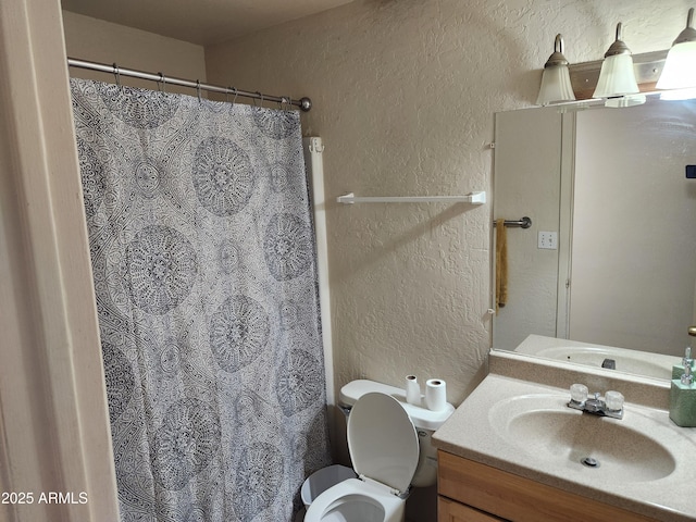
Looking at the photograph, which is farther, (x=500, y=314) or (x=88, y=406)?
(x=500, y=314)

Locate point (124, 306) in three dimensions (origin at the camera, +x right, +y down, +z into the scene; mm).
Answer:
(-684, 138, 1428)

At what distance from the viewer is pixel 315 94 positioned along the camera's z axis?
204 cm

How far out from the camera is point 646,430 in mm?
1356

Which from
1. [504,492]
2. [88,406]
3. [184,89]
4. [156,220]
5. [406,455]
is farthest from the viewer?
[184,89]

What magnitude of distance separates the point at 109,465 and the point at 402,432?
157 centimetres

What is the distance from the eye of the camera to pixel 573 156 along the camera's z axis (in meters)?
1.55

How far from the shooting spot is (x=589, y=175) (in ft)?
5.00

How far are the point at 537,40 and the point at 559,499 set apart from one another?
1.36 m

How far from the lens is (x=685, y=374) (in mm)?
1372

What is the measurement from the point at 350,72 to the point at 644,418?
64.0 inches

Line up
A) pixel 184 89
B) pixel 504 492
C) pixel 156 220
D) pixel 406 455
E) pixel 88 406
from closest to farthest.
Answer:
pixel 88 406
pixel 504 492
pixel 156 220
pixel 406 455
pixel 184 89

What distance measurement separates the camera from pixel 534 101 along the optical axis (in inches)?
61.3

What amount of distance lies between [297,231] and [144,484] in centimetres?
109

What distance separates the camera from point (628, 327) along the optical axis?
60.2 inches

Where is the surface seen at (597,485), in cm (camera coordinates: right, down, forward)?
(60, 54, 113)

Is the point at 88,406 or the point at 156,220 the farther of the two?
the point at 156,220

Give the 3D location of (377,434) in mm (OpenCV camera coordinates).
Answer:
(122, 710, 1909)

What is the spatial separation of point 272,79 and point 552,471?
1.90 metres

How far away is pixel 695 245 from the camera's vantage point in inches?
55.1

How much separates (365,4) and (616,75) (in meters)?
0.97

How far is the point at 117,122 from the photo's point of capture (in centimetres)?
141

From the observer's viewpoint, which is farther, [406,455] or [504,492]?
[406,455]
